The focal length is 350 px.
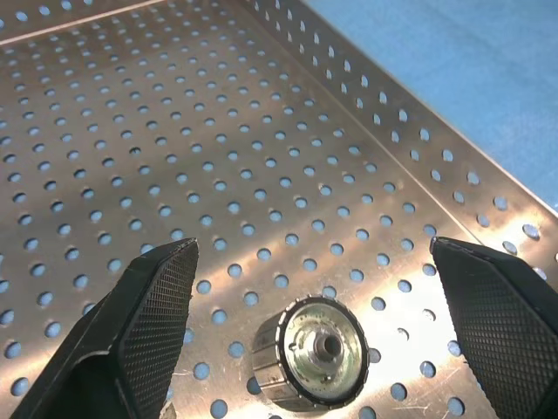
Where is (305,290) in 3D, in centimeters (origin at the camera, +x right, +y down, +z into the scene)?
(1.5, 4.1, 17.7)

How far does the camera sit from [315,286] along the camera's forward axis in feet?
0.584

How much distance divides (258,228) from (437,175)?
114 millimetres

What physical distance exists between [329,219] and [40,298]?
0.152 meters

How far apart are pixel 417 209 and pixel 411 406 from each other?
4.11 inches

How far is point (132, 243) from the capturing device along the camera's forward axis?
18.1cm

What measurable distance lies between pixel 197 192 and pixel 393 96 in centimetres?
14.0

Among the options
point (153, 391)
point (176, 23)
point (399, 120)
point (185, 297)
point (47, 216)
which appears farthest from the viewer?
point (176, 23)

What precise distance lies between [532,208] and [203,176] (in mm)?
183

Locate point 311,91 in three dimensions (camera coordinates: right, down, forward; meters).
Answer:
(0.025, -0.087, 0.248)

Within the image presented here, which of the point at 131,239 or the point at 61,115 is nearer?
the point at 131,239

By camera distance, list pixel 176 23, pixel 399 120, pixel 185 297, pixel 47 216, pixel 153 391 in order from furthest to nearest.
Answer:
1. pixel 176 23
2. pixel 399 120
3. pixel 47 216
4. pixel 185 297
5. pixel 153 391

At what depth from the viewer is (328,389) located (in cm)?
12.9

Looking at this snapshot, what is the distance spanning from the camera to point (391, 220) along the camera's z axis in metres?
0.200

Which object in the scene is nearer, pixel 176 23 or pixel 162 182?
pixel 162 182

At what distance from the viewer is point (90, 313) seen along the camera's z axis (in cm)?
6.7

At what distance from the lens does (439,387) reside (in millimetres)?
155

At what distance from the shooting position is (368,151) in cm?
22.3

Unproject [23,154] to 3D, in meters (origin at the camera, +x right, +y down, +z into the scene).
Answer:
(-0.154, -0.035, 0.206)

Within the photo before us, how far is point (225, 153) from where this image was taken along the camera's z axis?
0.702ft

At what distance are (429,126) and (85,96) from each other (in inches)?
9.01

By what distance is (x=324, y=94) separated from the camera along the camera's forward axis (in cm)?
24.7
